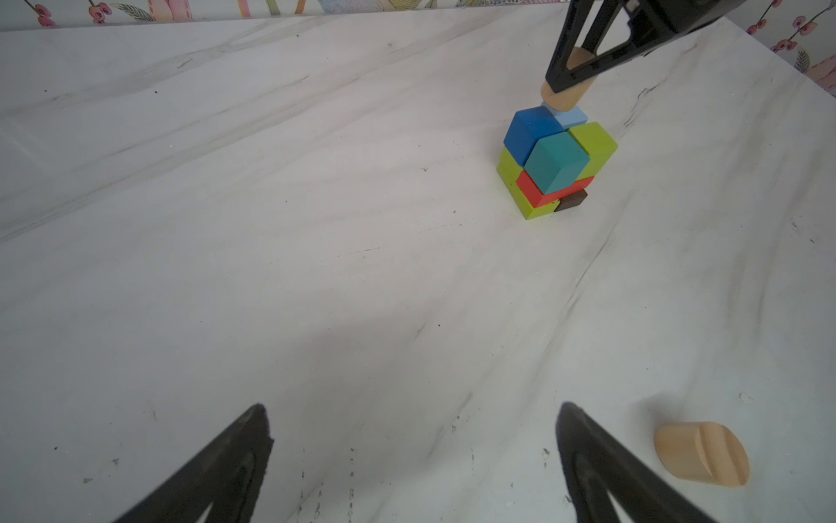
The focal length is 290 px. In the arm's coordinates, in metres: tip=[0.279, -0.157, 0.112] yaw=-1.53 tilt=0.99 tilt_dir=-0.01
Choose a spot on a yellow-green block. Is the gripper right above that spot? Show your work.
Yellow-green block: pixel (590, 135)
Where the gripper would land: (397, 429)
Offset right in the picture ~ 0.150 m
Offset up in the picture ~ 0.193 m
Picture right, in the arm's axes = (cos(yaw), sin(yaw)) = (cos(-1.53), sin(-1.53)) = (0.041, -0.999)
Picture up, in the arm's axes = (-sin(yaw), cos(yaw)) = (0.999, 0.041)
Move = offset right * picture right + offset up * picture up = 0.150 * (0.041, -0.999) + 0.193 * (0.999, 0.041) = (0.199, -0.142) m
New position = tip + move = (0.279, -0.157) + (0.199, -0.142) = (0.478, -0.299) m
Distance to move = sqrt(0.199**2 + (-0.142)**2) = 0.244 m
Lined up (within 0.02 m)? 0.244 >= 0.02, so no
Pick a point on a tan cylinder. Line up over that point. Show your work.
Tan cylinder: pixel (701, 453)
Where the gripper would land: (397, 429)
Offset right in the picture ~ 0.173 m
Offset up in the picture ~ -0.012 m
Picture right, in the arm's axes = (cos(yaw), sin(yaw)) = (cos(-1.53), sin(-1.53)) = (0.041, -0.999)
Picture up, in the arm's axes = (-sin(yaw), cos(yaw)) = (0.999, 0.041)
Move = offset right * picture right + offset up * picture up = 0.173 * (0.041, -0.999) + (-0.012) * (0.999, 0.041) = (-0.005, -0.173) m
New position = tip + move = (0.279, -0.157) + (-0.005, -0.173) = (0.274, -0.330) m
Distance to move = sqrt((-0.005)**2 + (-0.173)**2) = 0.173 m
Already lined up (within 0.02 m)? 0.173 >= 0.02, so no
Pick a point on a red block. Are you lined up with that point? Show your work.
Red block: pixel (538, 198)
Where the gripper would land: (397, 429)
Offset right in the picture ~ 0.116 m
Offset up in the picture ~ 0.158 m
Picture right, in the arm's axes = (cos(yaw), sin(yaw)) = (cos(-1.53), sin(-1.53)) = (0.041, -0.999)
Picture up, in the arm's axes = (-sin(yaw), cos(yaw)) = (0.999, 0.041)
Move = offset right * picture right + offset up * picture up = 0.116 * (0.041, -0.999) + 0.158 * (0.999, 0.041) = (0.163, -0.109) m
New position = tip + move = (0.279, -0.157) + (0.163, -0.109) = (0.442, -0.266) m
Distance to move = sqrt(0.163**2 + (-0.109)**2) = 0.196 m
Lined up (within 0.02 m)? 0.196 >= 0.02, so no
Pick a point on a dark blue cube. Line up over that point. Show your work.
Dark blue cube: pixel (535, 124)
Where the gripper would land: (397, 429)
Offset right in the picture ~ 0.105 m
Offset up in the picture ~ 0.200 m
Picture right, in the arm's axes = (cos(yaw), sin(yaw)) = (cos(-1.53), sin(-1.53)) = (0.041, -0.999)
Picture up, in the arm's axes = (-sin(yaw), cos(yaw)) = (0.999, 0.041)
Move = offset right * picture right + offset up * picture up = 0.105 * (0.041, -0.999) + 0.200 * (0.999, 0.041) = (0.204, -0.097) m
New position = tip + move = (0.279, -0.157) + (0.204, -0.097) = (0.483, -0.254) m
Distance to move = sqrt(0.204**2 + (-0.097)**2) = 0.226 m
Already lined up (within 0.02 m)? 0.226 >= 0.02, so no
